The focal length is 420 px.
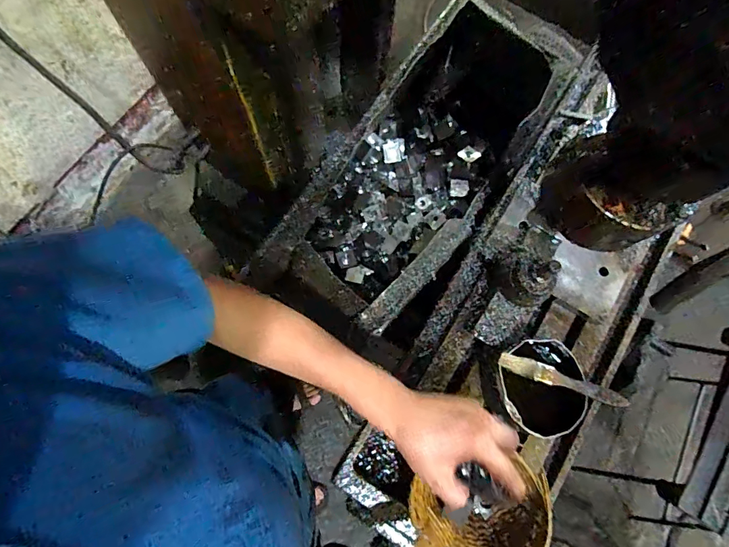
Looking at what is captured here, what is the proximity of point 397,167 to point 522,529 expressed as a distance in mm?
518

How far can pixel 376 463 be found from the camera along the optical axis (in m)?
0.53

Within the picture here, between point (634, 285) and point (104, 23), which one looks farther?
point (104, 23)

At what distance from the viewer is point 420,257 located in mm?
541

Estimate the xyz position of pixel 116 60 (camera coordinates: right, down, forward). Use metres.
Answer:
(-0.697, -0.599, 1.198)

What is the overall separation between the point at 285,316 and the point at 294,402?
992mm

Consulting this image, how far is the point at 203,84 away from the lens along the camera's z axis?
0.53m

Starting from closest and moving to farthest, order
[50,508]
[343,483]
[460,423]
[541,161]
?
[50,508] < [460,423] < [343,483] < [541,161]

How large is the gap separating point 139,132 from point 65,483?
4.946 ft

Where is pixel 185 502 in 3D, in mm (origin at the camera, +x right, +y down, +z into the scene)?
(-108, 138, 254)

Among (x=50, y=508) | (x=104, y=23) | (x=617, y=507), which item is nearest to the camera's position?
(x=50, y=508)

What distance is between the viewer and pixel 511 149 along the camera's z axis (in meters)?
0.62

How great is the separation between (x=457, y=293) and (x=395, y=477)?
0.25m

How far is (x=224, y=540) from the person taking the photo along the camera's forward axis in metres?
0.29

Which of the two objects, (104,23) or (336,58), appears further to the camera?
(104,23)

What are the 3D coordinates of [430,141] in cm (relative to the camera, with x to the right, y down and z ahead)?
(11.0, -21.7, 69.5)

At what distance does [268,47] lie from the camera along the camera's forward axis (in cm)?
48.7

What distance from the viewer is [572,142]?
624 millimetres

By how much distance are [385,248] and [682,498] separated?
74.6 cm

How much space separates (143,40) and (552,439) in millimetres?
658

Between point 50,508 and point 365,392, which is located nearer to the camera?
point 50,508

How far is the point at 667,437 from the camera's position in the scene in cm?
129.1

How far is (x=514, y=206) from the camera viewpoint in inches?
22.26
